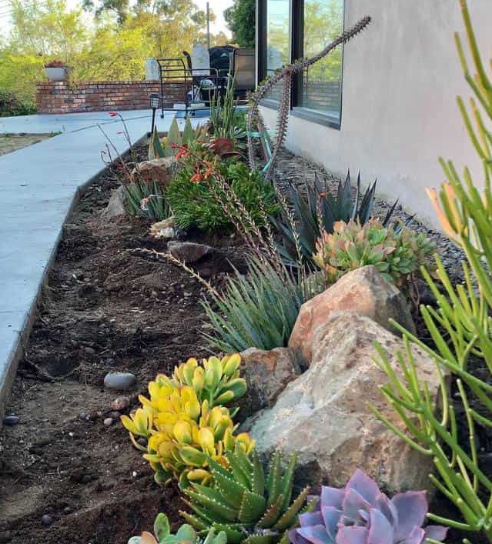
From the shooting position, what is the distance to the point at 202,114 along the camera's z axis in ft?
47.0

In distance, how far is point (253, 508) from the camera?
1376 mm

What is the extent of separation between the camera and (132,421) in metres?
1.81

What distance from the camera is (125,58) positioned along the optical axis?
83.4ft

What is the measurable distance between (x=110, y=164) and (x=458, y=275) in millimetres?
4448

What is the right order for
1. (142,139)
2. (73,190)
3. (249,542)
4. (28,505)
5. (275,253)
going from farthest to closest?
(142,139)
(73,190)
(275,253)
(28,505)
(249,542)

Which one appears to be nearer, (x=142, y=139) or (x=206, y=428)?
(x=206, y=428)

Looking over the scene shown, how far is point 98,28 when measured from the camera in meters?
25.2

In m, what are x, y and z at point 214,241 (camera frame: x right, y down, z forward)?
(-0.19, -0.19, 4.08)

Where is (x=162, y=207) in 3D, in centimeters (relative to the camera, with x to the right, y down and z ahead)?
(-58, -45, 469)

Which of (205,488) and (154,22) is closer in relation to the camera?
(205,488)

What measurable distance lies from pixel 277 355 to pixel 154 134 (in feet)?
14.1

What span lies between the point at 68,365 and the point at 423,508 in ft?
5.36

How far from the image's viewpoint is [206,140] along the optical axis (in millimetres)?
5746

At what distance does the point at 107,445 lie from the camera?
204cm

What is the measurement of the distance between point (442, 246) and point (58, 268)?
86.0 inches

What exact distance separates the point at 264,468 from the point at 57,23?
78.7 feet

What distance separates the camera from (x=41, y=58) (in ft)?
71.6

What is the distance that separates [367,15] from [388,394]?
453 centimetres

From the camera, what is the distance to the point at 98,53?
24161 mm

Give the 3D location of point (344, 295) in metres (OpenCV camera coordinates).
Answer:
(0.32, 0.08, 2.16)

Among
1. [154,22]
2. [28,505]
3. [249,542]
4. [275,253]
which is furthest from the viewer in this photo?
[154,22]

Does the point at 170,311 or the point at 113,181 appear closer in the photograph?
the point at 170,311
